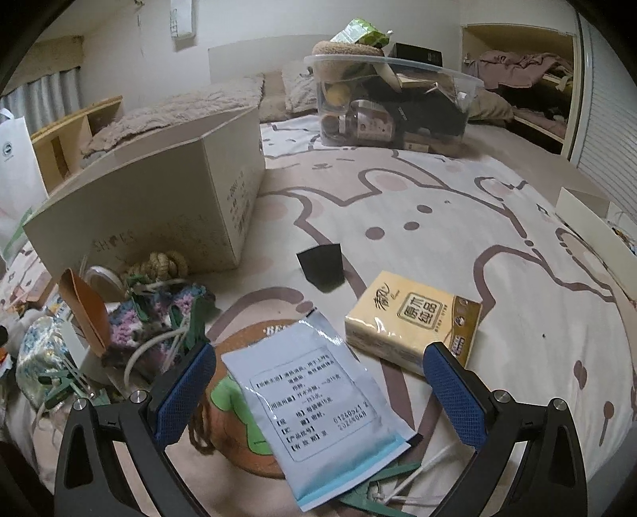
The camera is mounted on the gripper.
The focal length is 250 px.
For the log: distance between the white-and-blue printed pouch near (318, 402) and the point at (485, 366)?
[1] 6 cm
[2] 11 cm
[2] 11 cm
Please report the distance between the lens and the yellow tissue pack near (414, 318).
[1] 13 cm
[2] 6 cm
[1] 13 cm
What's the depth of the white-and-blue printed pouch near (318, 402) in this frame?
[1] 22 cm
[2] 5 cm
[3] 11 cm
[3] 11 cm
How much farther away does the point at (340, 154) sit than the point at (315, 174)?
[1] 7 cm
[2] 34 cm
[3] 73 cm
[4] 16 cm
[1] 7 cm
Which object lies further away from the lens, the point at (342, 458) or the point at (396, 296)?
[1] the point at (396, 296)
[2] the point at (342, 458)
[1] the point at (396, 296)
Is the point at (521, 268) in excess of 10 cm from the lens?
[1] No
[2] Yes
[2] Yes
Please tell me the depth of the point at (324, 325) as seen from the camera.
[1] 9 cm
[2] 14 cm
[2] 14 cm
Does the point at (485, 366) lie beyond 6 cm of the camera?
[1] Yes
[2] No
[1] Yes
